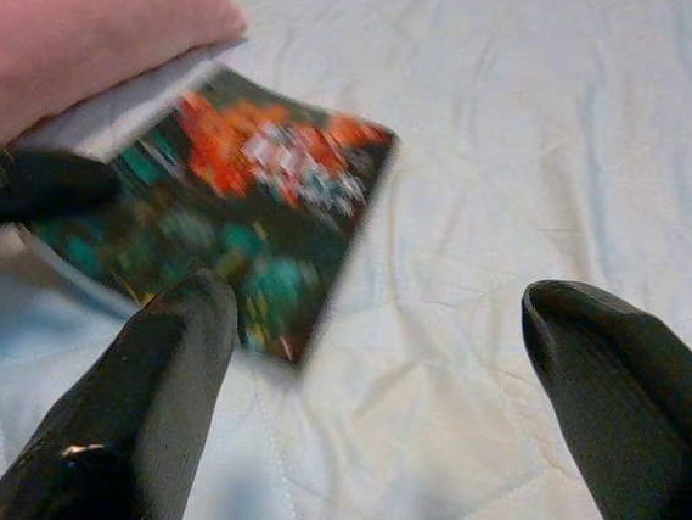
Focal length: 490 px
Measured point to point, the surface at (588, 56) and the book at (234, 207) are 41.9 centimetres apart.
In this photo, of the surface at (633, 100) and the book at (234, 207), the one closer to the camera is the book at (234, 207).
The surface at (266, 384) appears at a camera distance of 23.3 centimetres.
The distance of the surface at (435, 272) from the surface at (266, 384) is about 11.7 centimetres.
In the comparison between the surface at (505, 274) and the surface at (588, 56), the closer to the camera is the surface at (505, 274).
The surface at (435, 272) sits 28.6 centimetres from the camera.
The surface at (135, 217) lies at a distance from the surface at (240, 229) of about 5.4 centimetres.
